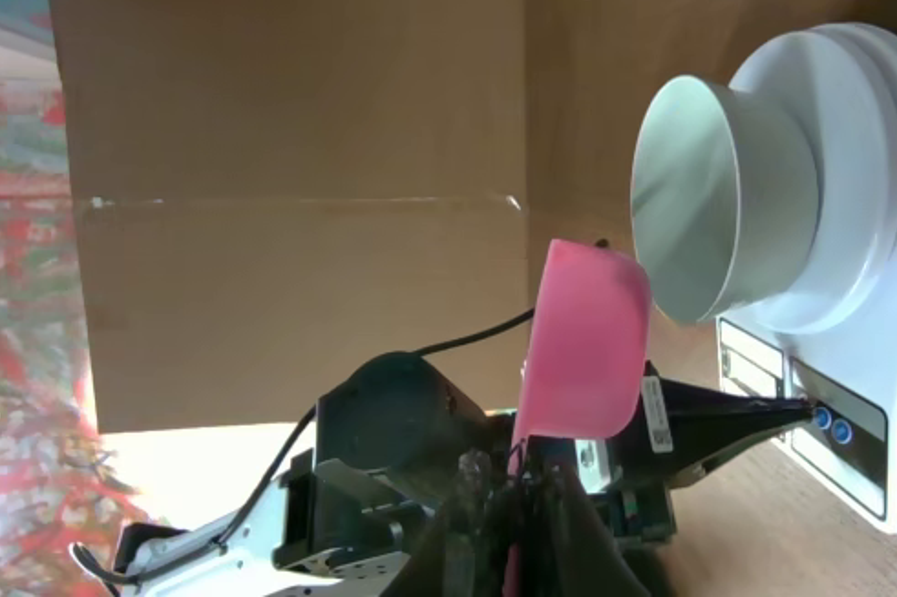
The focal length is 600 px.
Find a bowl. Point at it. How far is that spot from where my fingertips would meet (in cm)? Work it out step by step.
Where the fingertips would meet: at (527, 485), depth ≈ 9.5 cm
Bowl: at (693, 205), depth ≈ 34.5 cm
Forward = object depth − fingertip depth = 34.5 − 9.5 = 25.0 cm
Right of the fingertips ≈ 9.6 cm
Down from the fingertips ≈ -7.1 cm
Total distance = √(forward² + right² + down²) = √(25.0² + 9.6² + (-7.1)²) = 27.7 cm
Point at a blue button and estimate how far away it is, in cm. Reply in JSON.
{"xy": [844, 433], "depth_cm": 27.7}
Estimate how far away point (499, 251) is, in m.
1.103
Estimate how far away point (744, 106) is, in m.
0.255
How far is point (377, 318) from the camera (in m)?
1.079
